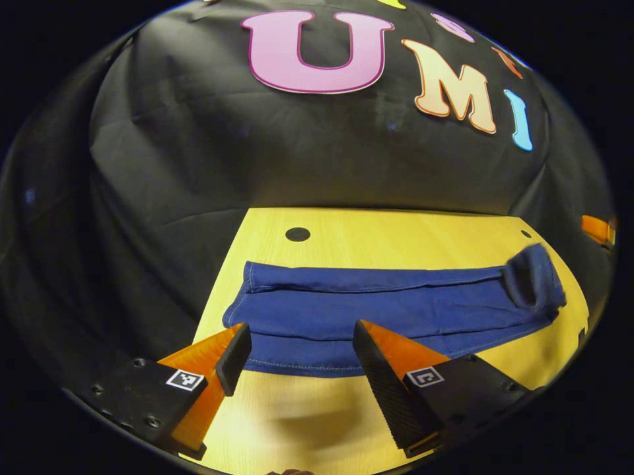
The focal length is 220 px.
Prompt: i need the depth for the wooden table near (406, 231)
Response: around 504 mm

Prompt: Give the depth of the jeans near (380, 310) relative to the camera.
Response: around 288 mm

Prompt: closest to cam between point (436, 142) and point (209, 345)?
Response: point (209, 345)

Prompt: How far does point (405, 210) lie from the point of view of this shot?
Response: around 590 mm

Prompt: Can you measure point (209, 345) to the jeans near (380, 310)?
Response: around 251 mm

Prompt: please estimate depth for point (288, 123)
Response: around 414 mm

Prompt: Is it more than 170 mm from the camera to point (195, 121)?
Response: yes

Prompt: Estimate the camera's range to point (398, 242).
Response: around 464 mm

